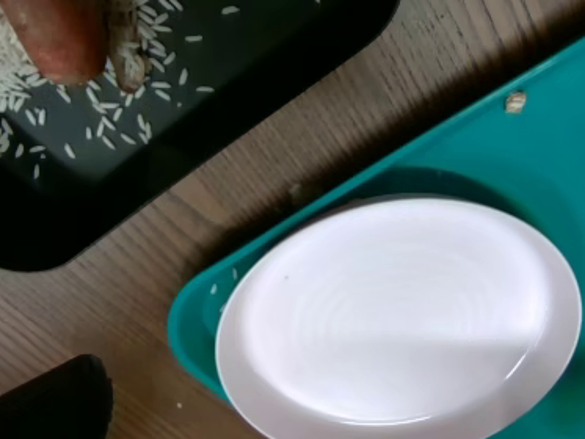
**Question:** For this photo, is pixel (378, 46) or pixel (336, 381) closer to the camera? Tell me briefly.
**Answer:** Should be pixel (378, 46).

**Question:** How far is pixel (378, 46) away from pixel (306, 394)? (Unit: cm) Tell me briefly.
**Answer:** About 19.9 cm, straight-line.

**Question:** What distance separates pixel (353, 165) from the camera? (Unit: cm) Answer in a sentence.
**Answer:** The depth is 22.9 cm.

